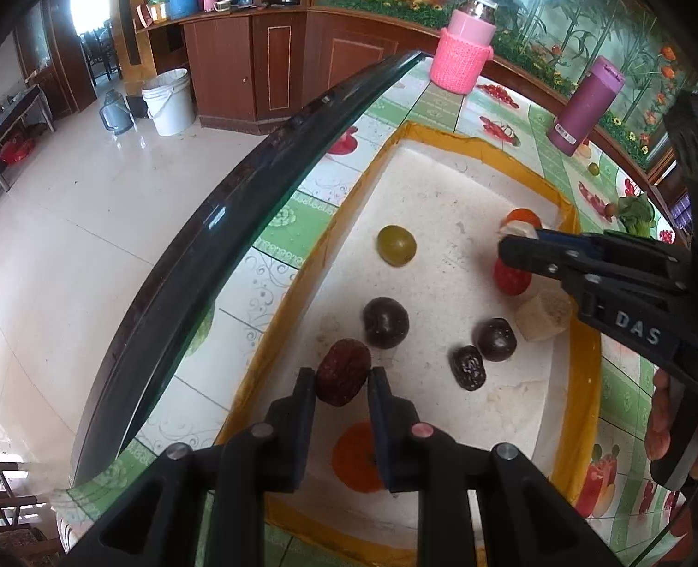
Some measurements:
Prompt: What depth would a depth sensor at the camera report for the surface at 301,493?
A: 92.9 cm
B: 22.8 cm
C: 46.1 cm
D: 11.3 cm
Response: D

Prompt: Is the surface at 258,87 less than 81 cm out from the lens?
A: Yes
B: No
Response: B

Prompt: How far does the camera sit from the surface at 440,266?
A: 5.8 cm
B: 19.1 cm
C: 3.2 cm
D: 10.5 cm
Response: B

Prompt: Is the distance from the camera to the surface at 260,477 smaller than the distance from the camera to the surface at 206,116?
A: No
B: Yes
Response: B

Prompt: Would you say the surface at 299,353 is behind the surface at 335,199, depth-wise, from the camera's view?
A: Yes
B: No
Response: B

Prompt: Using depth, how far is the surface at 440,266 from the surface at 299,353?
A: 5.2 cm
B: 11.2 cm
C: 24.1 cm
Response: B

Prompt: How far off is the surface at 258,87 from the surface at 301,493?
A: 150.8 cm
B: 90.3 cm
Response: A

